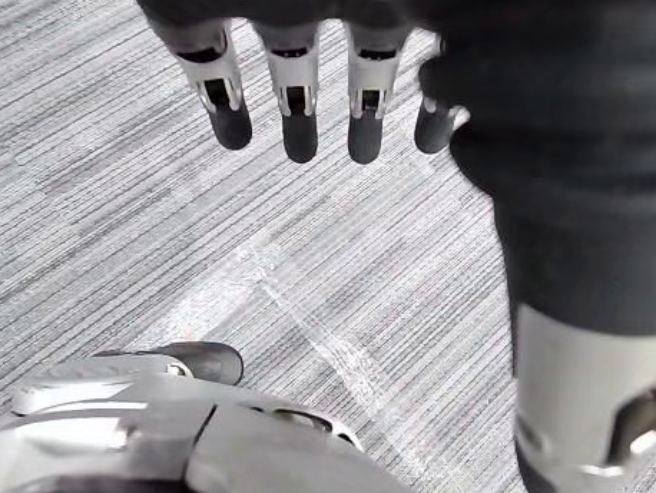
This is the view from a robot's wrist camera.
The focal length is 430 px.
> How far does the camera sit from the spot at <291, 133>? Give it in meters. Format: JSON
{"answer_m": 0.181}
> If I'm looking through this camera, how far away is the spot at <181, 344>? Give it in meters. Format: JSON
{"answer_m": 0.551}
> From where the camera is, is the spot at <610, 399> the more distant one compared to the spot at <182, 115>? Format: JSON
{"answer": false}
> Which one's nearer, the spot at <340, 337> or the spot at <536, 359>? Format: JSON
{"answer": "spot at <536, 359>"}
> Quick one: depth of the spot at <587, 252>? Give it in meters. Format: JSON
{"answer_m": 0.064}
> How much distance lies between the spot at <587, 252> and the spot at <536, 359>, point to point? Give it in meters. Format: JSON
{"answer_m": 0.028}
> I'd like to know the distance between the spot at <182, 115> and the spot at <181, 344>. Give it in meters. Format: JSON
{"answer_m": 0.306}
